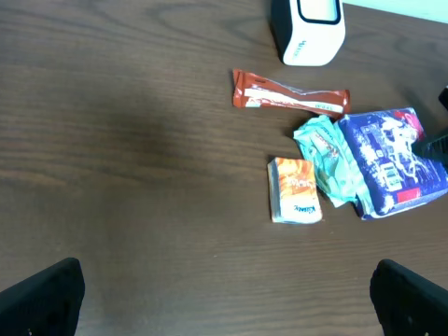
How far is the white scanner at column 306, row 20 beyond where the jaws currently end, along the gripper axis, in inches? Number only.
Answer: 14.9
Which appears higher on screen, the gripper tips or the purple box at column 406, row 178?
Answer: The purple box at column 406, row 178.
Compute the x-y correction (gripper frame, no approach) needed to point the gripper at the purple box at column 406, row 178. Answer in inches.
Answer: 8.3 right, then 3.8 down
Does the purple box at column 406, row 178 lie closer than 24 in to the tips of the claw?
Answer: Yes.
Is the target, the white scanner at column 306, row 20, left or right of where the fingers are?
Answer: right
